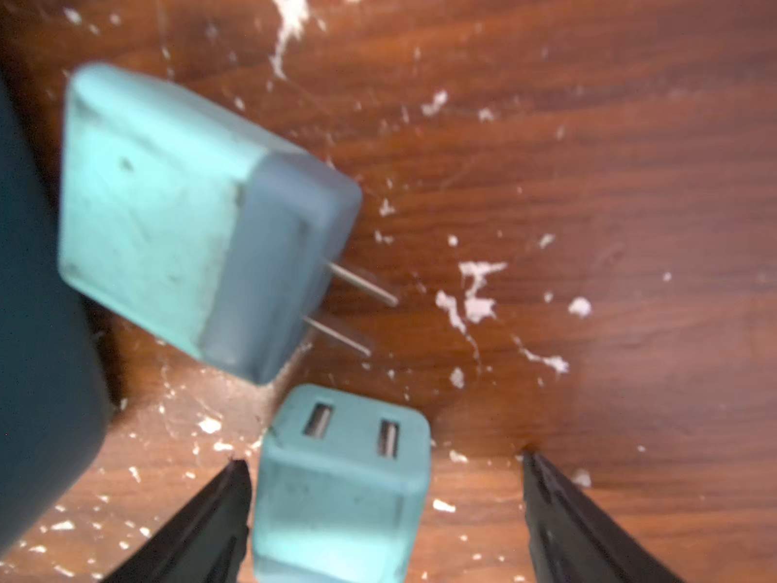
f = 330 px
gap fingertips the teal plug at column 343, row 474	1.0 inches
